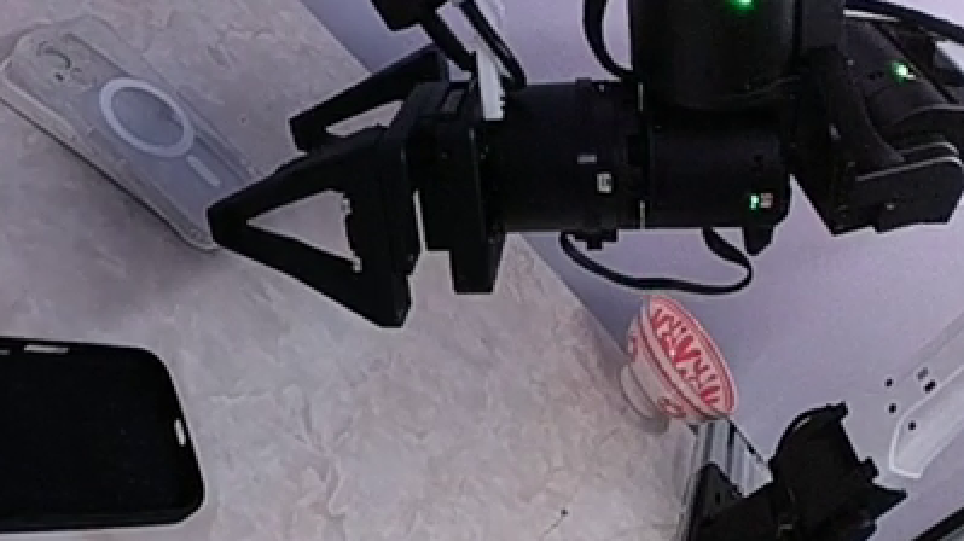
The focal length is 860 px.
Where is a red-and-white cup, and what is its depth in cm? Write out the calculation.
Position in the image: (682, 394)
Endpoints: (640, 312), (696, 423)
Span in the image = √((696 - 640)² + (423 - 312)²) = 124 px
Physical span ≈ 9.4 cm
Distance = focal length · physical span / span in the image = 860 · 9.4 / 124 = 65.2 cm
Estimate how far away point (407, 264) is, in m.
0.282
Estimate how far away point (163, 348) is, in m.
0.372
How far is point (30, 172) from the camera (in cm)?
38.3
